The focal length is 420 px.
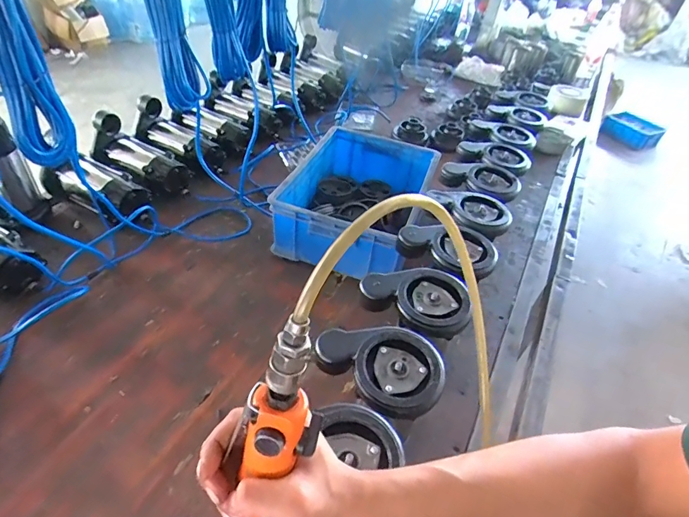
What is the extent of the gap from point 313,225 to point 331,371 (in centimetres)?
34.8

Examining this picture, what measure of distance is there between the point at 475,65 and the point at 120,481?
212.1 cm

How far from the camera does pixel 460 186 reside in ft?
2.991

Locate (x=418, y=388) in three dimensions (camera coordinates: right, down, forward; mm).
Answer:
(92, 162, 518)

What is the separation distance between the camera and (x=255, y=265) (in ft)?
2.850

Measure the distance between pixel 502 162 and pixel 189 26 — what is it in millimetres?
988

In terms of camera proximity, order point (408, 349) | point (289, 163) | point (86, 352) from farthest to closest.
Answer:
point (289, 163), point (86, 352), point (408, 349)

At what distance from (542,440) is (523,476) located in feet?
0.160

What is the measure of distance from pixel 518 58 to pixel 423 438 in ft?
6.687

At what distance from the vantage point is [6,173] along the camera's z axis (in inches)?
33.90

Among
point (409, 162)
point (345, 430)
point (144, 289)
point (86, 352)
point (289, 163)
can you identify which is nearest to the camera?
point (345, 430)

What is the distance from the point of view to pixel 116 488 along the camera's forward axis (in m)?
0.540

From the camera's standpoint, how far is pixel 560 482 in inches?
12.60

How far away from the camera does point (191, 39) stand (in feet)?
4.113

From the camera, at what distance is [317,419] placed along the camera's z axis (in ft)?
0.954

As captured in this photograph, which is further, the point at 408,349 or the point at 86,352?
the point at 86,352

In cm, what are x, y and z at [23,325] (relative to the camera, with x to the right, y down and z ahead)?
(-55.1, 11.4, 71.3)

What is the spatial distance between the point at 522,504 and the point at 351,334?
0.931 feet

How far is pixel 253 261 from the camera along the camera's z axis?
87.5 cm

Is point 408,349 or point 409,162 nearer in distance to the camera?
point 408,349

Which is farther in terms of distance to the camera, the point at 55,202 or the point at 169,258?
the point at 55,202

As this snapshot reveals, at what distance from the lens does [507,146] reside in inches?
41.33

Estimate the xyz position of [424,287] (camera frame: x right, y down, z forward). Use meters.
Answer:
(0.126, 0.046, 0.655)
